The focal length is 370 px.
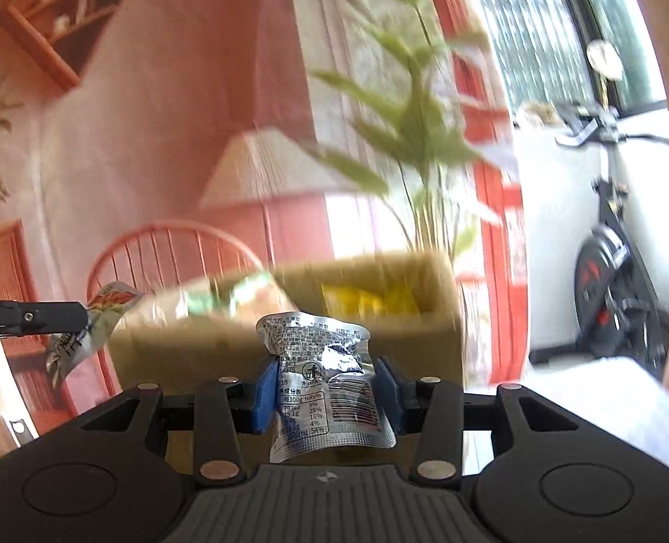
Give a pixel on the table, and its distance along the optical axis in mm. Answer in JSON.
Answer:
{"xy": [628, 404], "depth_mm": 341}

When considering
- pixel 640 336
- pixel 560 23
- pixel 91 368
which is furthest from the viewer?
pixel 560 23

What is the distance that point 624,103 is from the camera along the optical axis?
1198mm

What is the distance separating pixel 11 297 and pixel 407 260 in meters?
0.849

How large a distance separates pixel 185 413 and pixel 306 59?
65.0 centimetres

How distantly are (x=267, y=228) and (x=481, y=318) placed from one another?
0.435 meters

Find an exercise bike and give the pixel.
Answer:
[618,281]

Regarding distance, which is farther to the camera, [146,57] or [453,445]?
[146,57]

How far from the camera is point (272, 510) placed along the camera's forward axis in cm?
4.7

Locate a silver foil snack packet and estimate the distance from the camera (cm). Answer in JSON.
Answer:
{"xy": [326, 380], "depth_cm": 12.6}

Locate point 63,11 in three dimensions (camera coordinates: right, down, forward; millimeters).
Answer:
(-611, -595, 503)

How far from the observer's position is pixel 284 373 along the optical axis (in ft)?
0.416

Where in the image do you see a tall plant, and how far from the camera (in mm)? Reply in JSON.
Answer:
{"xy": [410, 152], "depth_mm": 625}

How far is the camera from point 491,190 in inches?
25.51

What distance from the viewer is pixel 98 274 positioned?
623 millimetres

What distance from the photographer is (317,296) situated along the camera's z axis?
1.420 feet

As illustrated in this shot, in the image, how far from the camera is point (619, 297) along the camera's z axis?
75.7cm

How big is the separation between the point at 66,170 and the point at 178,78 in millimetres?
295

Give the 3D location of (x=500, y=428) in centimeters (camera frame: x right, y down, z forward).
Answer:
(3.9, 3.6, 7.4)

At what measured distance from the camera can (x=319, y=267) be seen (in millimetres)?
435

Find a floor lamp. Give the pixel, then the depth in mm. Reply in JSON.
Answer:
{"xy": [266, 177], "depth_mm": 617}

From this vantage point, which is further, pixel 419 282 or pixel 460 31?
pixel 460 31
